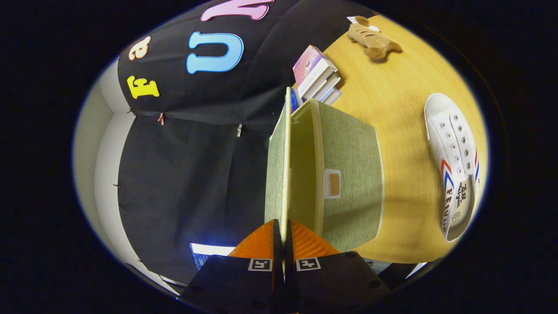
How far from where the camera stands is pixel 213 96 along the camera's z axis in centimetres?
77.4

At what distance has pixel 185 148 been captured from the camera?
2.850 ft

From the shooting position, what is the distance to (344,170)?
183mm

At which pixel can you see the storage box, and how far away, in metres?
(348,175), 0.185 metres

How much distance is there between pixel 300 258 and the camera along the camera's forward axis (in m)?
0.072

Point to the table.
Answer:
(400, 100)

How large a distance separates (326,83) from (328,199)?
1.173 feet

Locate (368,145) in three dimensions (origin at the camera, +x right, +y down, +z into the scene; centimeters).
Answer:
(15.5, -3.5, 22.7)

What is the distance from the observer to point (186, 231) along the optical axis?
2.327ft

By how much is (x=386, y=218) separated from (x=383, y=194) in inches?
2.35

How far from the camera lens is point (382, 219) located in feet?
0.714

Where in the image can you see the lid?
[277, 175]

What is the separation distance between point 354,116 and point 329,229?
1.025ft

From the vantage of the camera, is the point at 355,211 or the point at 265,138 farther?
the point at 265,138

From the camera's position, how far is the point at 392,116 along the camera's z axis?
21.6cm

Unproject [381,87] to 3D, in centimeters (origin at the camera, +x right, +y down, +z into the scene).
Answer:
(23.0, -20.4, 22.9)

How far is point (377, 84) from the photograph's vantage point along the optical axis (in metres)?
0.238

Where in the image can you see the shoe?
(455,165)

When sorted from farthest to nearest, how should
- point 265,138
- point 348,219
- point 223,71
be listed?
point 265,138, point 223,71, point 348,219

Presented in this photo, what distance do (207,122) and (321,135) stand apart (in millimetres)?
1078

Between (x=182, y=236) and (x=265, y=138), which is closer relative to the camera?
(x=182, y=236)
